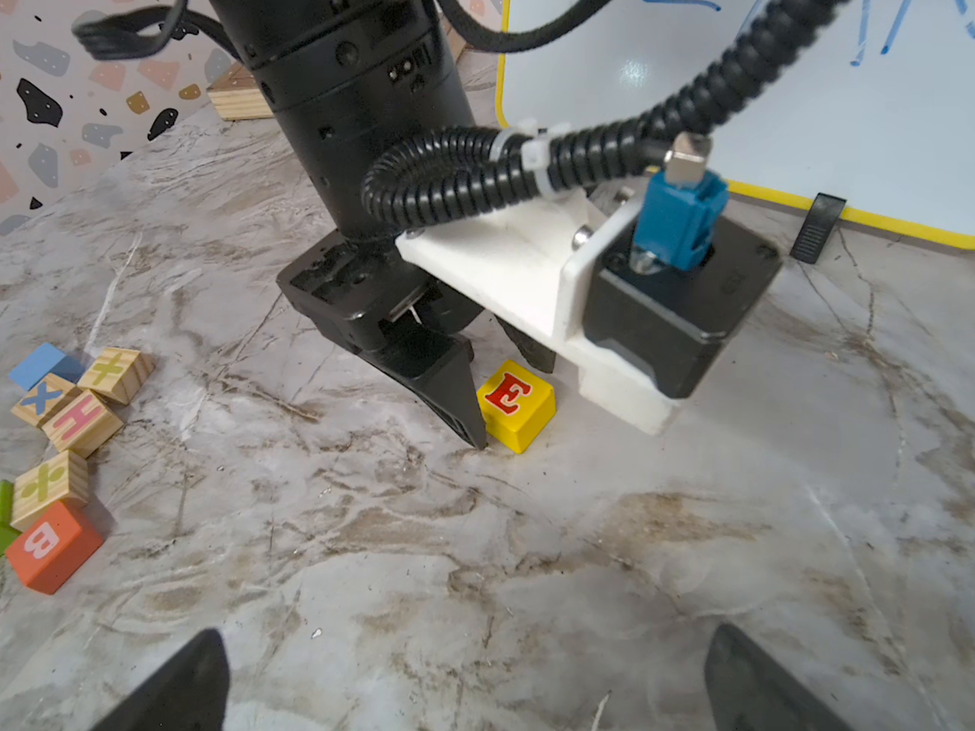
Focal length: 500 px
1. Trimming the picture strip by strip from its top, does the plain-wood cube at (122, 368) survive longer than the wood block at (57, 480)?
No
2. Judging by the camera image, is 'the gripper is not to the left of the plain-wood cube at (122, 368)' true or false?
True
